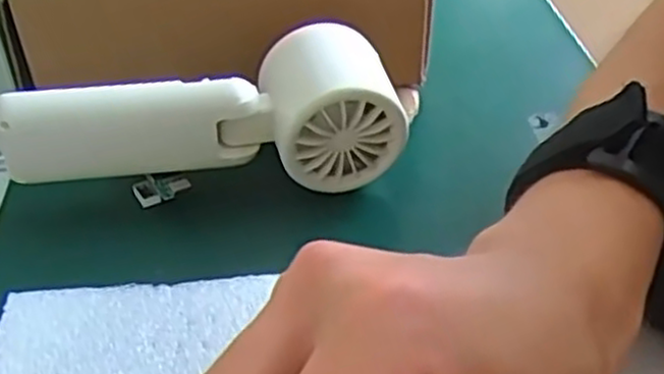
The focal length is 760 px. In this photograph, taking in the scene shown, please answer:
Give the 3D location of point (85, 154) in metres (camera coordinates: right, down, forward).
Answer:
(-0.103, -0.014, 0.313)

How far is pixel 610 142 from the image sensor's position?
0.804 ft

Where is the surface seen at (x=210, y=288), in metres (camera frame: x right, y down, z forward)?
(-0.045, 0.037, 0.277)

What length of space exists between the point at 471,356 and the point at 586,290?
59mm

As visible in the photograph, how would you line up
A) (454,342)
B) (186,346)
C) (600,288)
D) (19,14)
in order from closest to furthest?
1. (454,342)
2. (600,288)
3. (186,346)
4. (19,14)

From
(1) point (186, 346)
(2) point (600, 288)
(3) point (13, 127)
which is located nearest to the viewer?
(2) point (600, 288)

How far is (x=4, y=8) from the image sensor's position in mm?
343

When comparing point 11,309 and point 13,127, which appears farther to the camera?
point 13,127

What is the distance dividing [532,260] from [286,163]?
140 millimetres

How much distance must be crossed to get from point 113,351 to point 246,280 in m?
0.05

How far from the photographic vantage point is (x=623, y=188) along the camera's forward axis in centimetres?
23.6

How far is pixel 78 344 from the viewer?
25.7 centimetres

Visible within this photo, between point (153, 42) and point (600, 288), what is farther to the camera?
point (153, 42)

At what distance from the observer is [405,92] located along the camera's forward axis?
0.39m

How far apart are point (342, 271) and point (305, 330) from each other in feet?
0.05

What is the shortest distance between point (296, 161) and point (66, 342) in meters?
0.12

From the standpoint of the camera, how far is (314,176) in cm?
32.6

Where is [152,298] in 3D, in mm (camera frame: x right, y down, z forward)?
(-66, 41, 274)

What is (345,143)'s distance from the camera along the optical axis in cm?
32.0

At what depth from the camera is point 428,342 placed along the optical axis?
15.2cm

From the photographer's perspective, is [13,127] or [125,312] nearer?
[125,312]

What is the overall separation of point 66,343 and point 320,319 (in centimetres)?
13.5

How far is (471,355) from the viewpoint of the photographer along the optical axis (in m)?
0.16
